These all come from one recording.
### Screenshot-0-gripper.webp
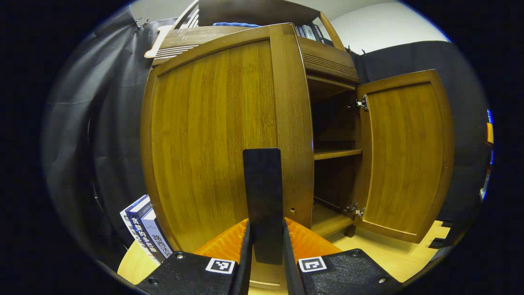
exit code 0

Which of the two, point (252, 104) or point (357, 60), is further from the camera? point (357, 60)
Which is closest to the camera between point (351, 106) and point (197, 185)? point (197, 185)
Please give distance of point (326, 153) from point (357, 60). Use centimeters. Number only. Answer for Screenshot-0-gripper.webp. 114.5
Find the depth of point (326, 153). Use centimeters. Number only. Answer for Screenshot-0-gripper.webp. 35.2
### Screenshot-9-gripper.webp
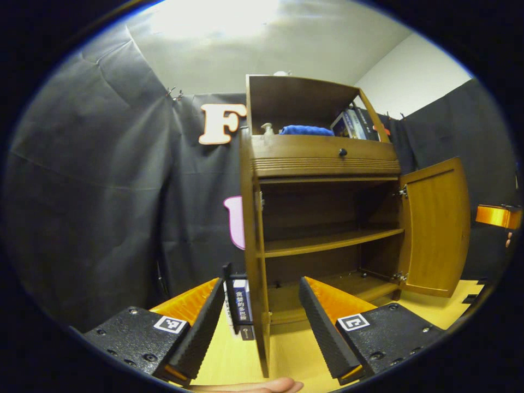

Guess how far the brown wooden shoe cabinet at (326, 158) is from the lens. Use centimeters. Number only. 46.0
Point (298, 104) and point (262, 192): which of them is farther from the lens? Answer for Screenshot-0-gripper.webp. point (298, 104)
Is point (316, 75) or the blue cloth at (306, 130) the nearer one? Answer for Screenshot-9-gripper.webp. blue cloth at (306, 130)
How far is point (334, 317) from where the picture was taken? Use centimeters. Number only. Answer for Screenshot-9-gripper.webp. 7.7
